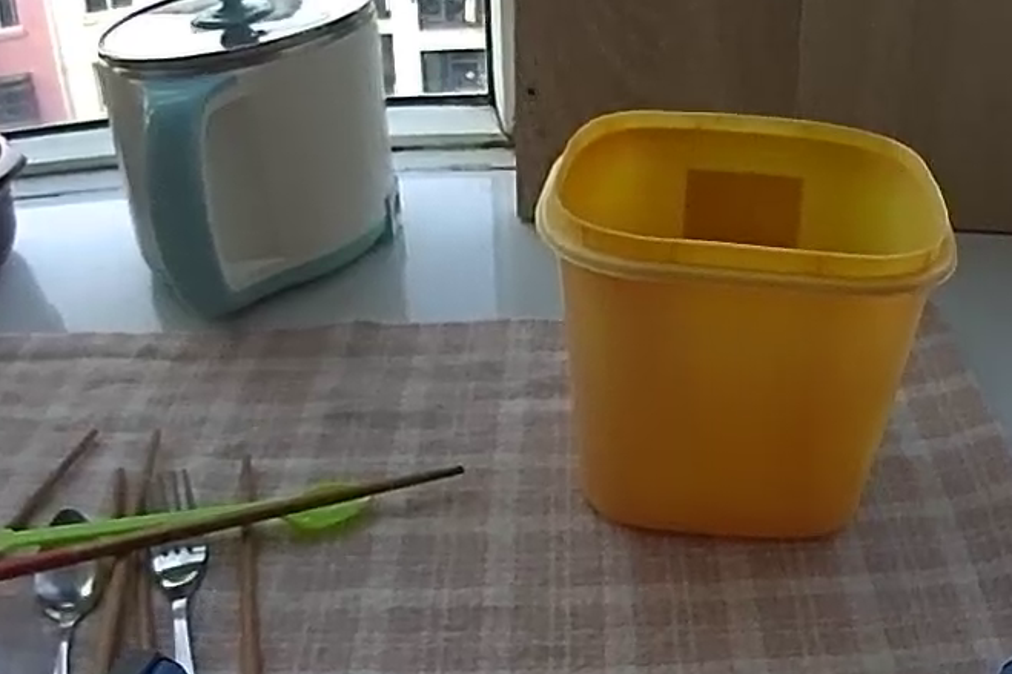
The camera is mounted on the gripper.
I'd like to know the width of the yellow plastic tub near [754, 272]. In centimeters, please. About 11.9cm.
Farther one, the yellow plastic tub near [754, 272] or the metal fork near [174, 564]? The metal fork.
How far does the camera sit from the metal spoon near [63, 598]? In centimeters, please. About 34.0cm.
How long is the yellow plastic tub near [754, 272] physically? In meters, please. About 0.170m.
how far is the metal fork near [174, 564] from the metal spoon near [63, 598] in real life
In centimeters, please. About 5.1cm.
